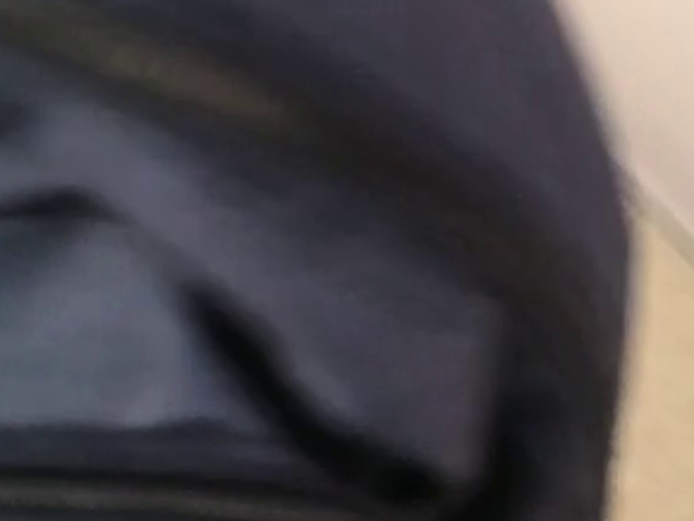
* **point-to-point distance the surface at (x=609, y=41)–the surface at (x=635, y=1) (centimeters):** 3.6
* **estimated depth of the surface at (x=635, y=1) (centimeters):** 70.3
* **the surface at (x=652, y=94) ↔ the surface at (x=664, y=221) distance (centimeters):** 7.6
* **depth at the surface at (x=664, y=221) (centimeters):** 71.6
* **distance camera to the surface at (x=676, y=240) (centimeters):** 70.6
